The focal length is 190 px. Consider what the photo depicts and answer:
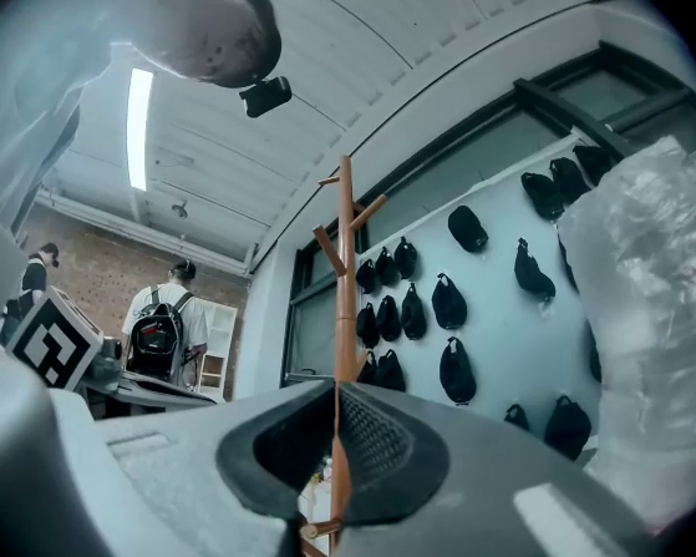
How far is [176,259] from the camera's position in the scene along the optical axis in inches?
85.31

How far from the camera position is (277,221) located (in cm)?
220.0

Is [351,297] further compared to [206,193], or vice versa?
[206,193]

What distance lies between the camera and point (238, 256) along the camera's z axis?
286.9cm

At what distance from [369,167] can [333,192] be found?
387mm

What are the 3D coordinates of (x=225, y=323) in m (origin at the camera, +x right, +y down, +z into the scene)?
(-1.698, 0.614, 2.283)

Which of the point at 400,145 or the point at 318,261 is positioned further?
the point at 318,261

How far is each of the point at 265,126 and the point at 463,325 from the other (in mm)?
1967

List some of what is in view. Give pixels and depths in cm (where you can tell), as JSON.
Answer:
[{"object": "backpack", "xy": [163, 330]}, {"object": "rack", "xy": [344, 295], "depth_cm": 30.1}]

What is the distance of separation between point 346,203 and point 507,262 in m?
0.745

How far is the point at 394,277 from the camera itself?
114.0cm

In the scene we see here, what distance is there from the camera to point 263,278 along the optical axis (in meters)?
2.259

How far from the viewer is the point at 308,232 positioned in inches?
81.47

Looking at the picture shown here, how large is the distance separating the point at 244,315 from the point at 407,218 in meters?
2.508

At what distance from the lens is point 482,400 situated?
1.905ft

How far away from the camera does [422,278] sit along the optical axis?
0.998 metres

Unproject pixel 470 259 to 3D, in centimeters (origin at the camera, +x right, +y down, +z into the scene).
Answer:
(58.2, -9.4, 82.4)

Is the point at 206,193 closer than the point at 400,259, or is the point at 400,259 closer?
the point at 400,259
